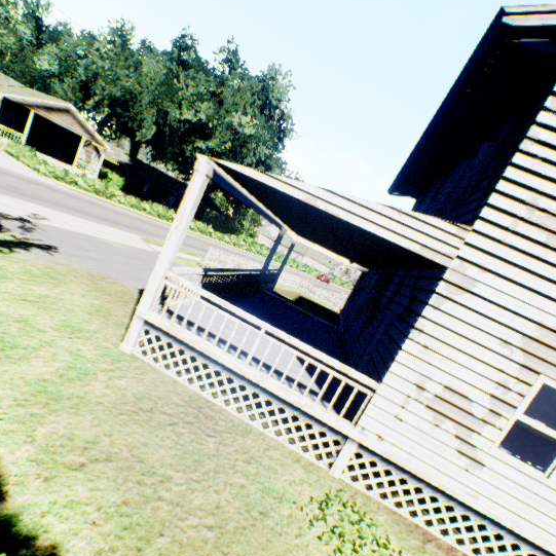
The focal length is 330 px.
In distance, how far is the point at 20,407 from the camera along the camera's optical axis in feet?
14.0

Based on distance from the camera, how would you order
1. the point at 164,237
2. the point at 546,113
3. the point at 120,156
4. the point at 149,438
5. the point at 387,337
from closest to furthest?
the point at 149,438 → the point at 546,113 → the point at 387,337 → the point at 164,237 → the point at 120,156

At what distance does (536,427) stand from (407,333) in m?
2.56

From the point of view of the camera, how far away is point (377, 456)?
6.18 meters

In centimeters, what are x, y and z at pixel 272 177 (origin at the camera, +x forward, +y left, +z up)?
(635, 11, 189)

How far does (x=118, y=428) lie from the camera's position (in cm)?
476

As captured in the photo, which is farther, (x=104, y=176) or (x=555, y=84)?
(x=104, y=176)

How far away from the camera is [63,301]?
7.75 meters

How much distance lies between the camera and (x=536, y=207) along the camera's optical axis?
5.61 meters

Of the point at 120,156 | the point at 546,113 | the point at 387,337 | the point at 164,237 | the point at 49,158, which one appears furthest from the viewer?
the point at 120,156

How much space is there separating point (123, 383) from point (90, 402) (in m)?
0.86

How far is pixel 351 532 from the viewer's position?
503 centimetres

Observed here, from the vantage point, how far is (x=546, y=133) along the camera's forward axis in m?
5.58

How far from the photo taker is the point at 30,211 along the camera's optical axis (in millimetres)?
14079

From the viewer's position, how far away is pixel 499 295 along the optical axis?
572 cm

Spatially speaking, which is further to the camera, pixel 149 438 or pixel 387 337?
pixel 387 337

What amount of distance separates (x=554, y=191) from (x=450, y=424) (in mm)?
4208

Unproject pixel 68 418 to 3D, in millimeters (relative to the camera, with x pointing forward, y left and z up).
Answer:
(4472, 3021, -2028)

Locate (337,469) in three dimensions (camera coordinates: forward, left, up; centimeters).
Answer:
(623, -115, -371)

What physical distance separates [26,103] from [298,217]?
1361 inches

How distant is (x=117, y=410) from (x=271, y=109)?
48583mm

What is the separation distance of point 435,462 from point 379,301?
18.0 ft
